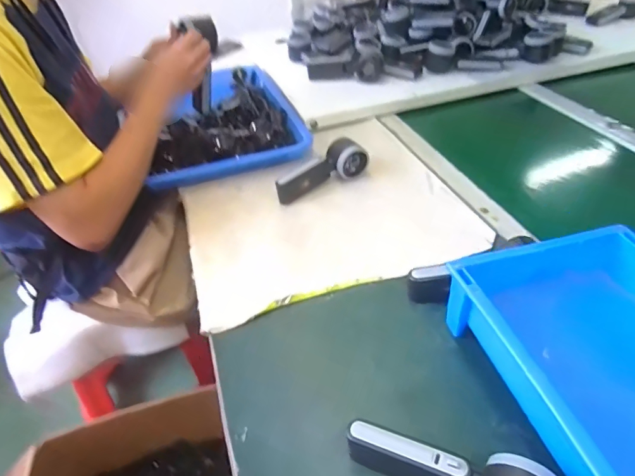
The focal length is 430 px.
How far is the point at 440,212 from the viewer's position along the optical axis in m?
0.666

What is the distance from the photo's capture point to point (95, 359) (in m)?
0.851

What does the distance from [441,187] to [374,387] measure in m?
0.365

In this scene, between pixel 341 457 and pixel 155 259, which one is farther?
pixel 155 259

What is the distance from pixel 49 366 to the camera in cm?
81.0

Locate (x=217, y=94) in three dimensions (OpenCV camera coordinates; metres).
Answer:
(-0.243, -0.348, 1.047)

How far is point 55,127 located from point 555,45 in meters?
0.980

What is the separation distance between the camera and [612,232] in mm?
467

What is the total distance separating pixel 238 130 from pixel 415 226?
0.391 meters

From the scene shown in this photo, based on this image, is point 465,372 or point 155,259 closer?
point 465,372

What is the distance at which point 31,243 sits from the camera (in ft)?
2.314

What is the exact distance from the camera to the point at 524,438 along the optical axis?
39.4cm

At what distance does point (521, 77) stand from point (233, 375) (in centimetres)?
88.8

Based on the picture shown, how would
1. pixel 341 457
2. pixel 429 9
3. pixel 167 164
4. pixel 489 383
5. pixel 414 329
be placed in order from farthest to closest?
pixel 429 9 > pixel 167 164 > pixel 414 329 > pixel 489 383 > pixel 341 457

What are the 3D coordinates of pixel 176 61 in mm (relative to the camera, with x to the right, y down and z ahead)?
(-219, -274, 671)

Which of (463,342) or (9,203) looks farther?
(9,203)

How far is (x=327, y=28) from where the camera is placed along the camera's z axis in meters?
1.106

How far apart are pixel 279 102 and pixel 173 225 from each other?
34.3 centimetres

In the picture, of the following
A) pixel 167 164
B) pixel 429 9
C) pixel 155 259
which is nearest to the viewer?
pixel 167 164

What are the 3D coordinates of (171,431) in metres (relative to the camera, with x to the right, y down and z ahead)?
(-0.332, 0.439, 0.979)

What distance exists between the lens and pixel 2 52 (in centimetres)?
49.8

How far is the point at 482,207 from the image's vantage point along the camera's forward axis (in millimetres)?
640

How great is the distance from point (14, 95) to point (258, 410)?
0.464m
